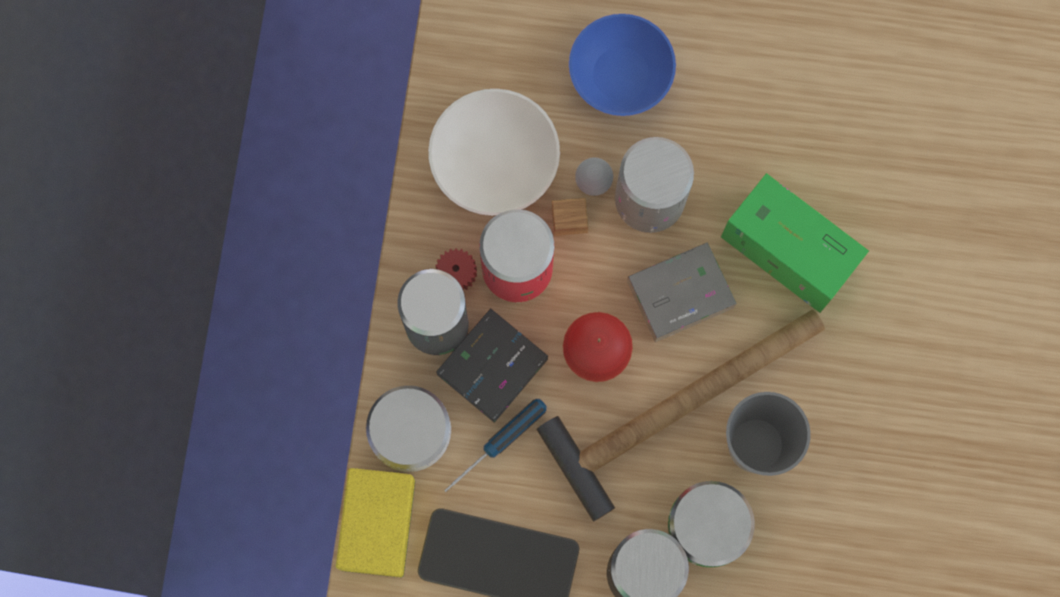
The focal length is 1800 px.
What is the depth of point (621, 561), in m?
1.711
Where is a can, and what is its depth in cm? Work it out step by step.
Location: (712, 523)
Opposite edges: (687, 488), (737, 558)
Apparent span = sqrt((737 - 687)**2 + (558 - 488)**2) = 86 px
Physical span ~ 8.4 cm
Distance = focal length * physical span / apparent span = 1800 * 8.4 / 86 = 175.8 cm
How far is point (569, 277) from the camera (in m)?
1.879
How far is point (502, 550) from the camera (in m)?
1.814
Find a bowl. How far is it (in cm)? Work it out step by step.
Location: (622, 64)
Opposite edges: (585, 27), (659, 101)
Apparent span = sqrt((659 - 585)**2 + (101 - 27)**2) = 105 px
Physical span ~ 11.1 cm
Distance = focal length * physical span / apparent span = 1800 * 11.1 / 105 = 190.3 cm
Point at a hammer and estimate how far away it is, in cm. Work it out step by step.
Location: (664, 414)
Opposite edges: (564, 475), (819, 317)
Apparent span = sqrt((819 - 564)**2 + (475 - 317)**2) = 300 px
Physical span ~ 30.8 cm
Distance = focal length * physical span / apparent span = 1800 * 30.8 / 300 = 184.8 cm
